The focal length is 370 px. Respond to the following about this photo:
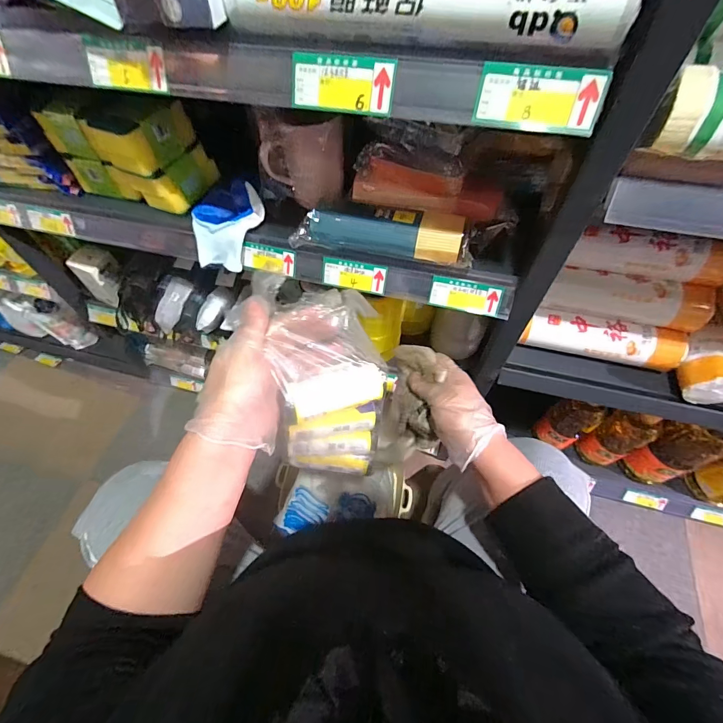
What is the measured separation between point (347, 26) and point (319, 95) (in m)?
0.051

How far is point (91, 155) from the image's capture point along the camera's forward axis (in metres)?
0.516

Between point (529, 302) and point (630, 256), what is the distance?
18.7 centimetres

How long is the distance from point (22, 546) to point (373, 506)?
1061mm

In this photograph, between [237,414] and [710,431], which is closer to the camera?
[237,414]

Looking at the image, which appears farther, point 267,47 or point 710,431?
point 710,431

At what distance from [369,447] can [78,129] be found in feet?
1.863

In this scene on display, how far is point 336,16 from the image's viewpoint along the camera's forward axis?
11.22 inches

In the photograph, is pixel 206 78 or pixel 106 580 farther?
pixel 206 78

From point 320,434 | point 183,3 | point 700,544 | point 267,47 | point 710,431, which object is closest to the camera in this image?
point 183,3

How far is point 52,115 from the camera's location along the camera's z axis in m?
0.485

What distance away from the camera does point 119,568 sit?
0.946 feet

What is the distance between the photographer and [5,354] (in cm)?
124.5

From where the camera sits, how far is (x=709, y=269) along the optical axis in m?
0.507

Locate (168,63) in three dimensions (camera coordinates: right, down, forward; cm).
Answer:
(-17.9, -27.5, 33.9)

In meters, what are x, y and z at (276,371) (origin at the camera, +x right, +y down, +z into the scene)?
(-0.082, 0.010, 0.351)

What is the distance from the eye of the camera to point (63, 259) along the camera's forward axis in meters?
0.742

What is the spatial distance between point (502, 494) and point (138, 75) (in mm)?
548

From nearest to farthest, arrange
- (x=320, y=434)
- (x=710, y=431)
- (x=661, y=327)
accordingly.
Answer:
(x=320, y=434) < (x=661, y=327) < (x=710, y=431)

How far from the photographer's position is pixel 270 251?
1.707ft

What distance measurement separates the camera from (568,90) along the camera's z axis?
0.281m

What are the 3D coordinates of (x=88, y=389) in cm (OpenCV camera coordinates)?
(-91.0, 9.4, 120.0)

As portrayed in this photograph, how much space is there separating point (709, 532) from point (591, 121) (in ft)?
3.671
